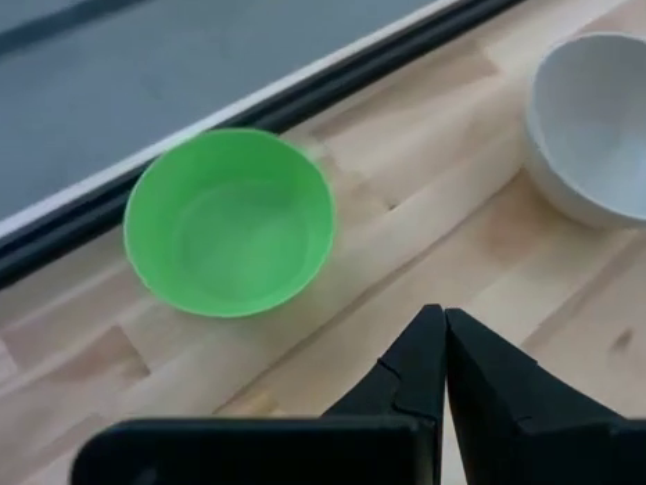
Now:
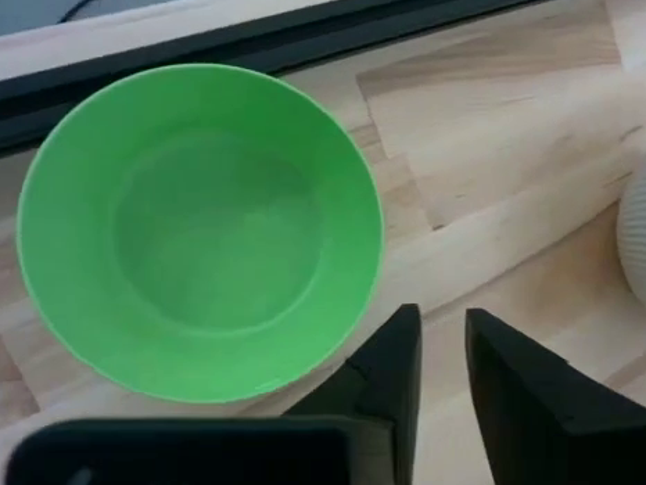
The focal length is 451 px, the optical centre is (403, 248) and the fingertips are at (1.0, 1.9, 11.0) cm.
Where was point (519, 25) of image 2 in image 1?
[417, 70]
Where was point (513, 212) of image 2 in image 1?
[448, 183]
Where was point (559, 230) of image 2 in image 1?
[490, 188]
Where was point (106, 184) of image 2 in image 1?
[170, 224]
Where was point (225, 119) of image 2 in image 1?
[236, 171]
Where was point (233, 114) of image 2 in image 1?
[239, 165]
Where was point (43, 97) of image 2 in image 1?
[115, 191]
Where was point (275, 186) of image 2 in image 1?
[272, 206]
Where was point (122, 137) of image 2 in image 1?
[174, 191]
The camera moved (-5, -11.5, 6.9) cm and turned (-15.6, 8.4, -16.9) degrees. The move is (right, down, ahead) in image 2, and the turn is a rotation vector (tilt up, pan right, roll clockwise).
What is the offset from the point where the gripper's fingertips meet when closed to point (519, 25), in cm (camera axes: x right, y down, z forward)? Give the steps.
Same point in image 1: (417, 70)
Lens distortion: small
Without the rotation = (417, 70) rotated by (15.6, -8.4, 16.9) degrees = (428, -87)
Parallax in y = -87 − 25 = -112 px
Pixels from centre = -87 − 248 = -335 px
Depth = (focal length × move down − pixels from centre × move ahead) / parallax = (451 × (-11.5) − (-335) × 6.9) / (-112) = (-5186.5 − (-2311.5)) / (-112) = -2875 / (-112) = 25.7 cm
Right of the camera = (x − centre x) × depth / focal length = (519 − 403) × 25.7 / 451 = 6.6 cm
Down from the camera = (y − centre y) × depth / focal length = (25 − 248) × 25.7 / 451 = -12.7 cm
Offset = (right, down, depth) − fingertips = (6.6, -12.7, 25.7) − (1.0, 1.9, 11.0) = (5.6, -14.6, 14.7) cm
Between the fingers? no
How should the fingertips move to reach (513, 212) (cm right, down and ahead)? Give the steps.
Same point in image 1: (448, 183)
Lens distortion: small
Without the rotation = (448, 183) rotated by (15.6, -8.4, 16.9) degrees = (420, 59)
Parallax in y = 59 − 212 = -153 px
Pixels from centre = 59 − 248 = -189 px
Depth = (focal length × move down − pixels from centre × move ahead) / parallax = (451 × (-11.5) − (-189) × 6.9) / (-153) = (-5186.5 − (-1304.1)) / (-153) = -3882.4 / (-153) = 25.4 cm
Right of the camera = (x − centre x) × depth / focal length = (513 − 403) × 25.4 / 451 = 6.2 cm
Down from the camera = (y − centre y) × depth / focal length = (212 − 248) × 25.4 / 451 = -2.0 cm
Offset = (right, down, depth) − fingertips = (6.2, -2.0, 25.4) − (1.0, 1.9, 11.0) = (5.2, -3.9, 14.4) cm
Between the fingers? no
